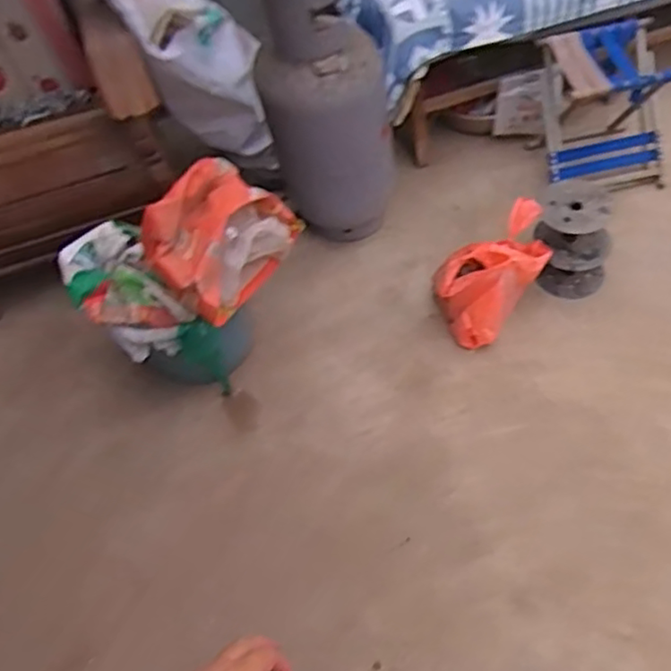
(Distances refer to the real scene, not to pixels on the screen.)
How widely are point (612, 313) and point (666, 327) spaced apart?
0.490 feet

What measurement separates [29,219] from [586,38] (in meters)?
1.536

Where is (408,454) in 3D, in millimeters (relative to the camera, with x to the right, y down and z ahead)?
(184, 293, 1469)

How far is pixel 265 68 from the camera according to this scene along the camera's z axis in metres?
1.638

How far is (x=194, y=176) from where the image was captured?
1.357 m

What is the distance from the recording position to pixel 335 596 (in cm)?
130.0

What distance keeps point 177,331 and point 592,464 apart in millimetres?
994

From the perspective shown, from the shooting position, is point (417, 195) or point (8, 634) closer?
point (8, 634)

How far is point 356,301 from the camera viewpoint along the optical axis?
5.825 ft

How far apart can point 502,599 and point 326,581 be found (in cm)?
38.3

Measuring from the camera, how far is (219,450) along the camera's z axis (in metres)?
1.571

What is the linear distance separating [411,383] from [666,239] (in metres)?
0.880

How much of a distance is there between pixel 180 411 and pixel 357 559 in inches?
24.40

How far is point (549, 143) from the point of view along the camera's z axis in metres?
1.914

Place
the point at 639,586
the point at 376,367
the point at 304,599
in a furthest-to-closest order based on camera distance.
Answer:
the point at 376,367
the point at 304,599
the point at 639,586

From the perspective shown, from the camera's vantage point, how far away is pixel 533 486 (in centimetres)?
136.5

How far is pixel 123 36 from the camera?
1.597 m

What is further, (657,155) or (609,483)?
(657,155)

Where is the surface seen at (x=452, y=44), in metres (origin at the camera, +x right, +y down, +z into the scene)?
(0.333, -0.768, 1.743)

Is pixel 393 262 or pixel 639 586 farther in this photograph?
pixel 393 262

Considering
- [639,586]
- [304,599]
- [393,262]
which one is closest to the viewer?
[639,586]

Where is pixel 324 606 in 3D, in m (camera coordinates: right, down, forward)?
(-0.018, 0.583, 1.294)

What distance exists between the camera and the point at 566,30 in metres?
1.800
